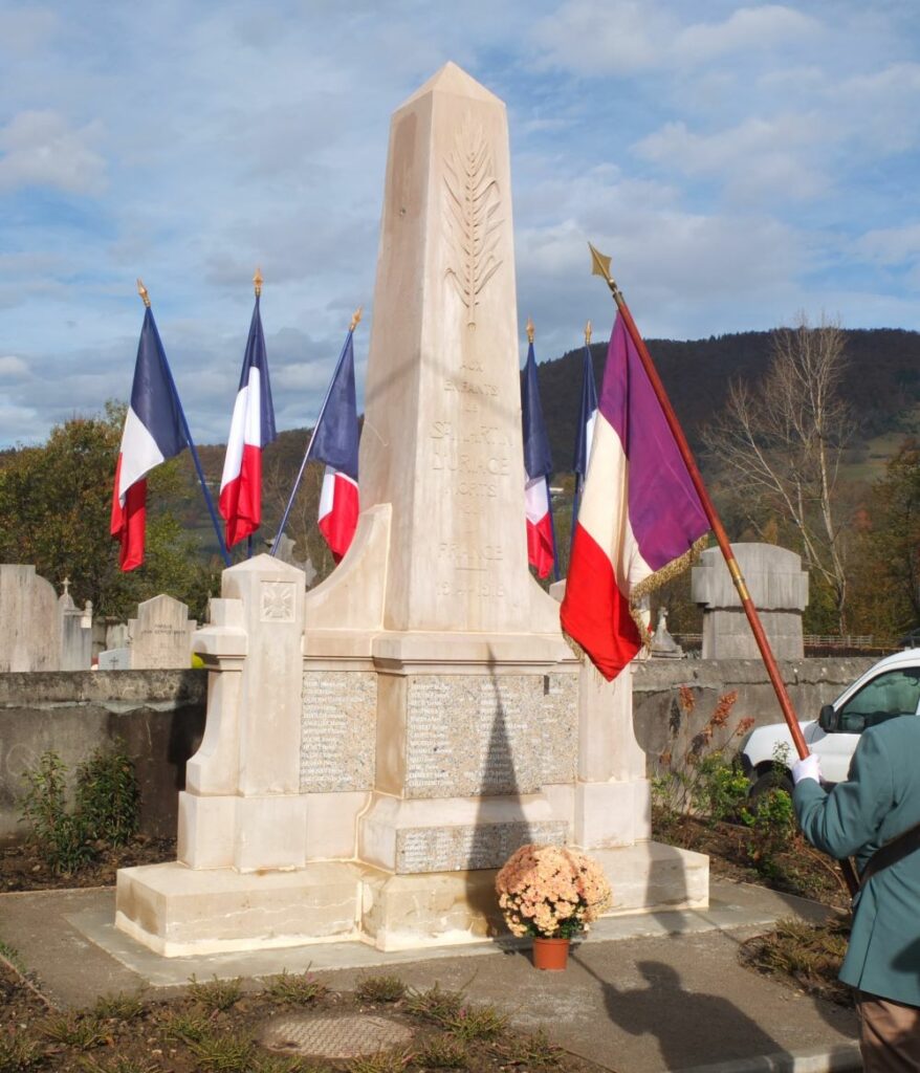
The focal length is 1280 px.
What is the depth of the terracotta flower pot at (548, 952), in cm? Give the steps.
Edges: (532, 954), (569, 954)
Real span ≈ 21.3 cm
Apparent span = 569 - 532 = 37 px
Depth = focal length × real span / apparent span = 1280 × 21.3 / 37 = 736.9 cm
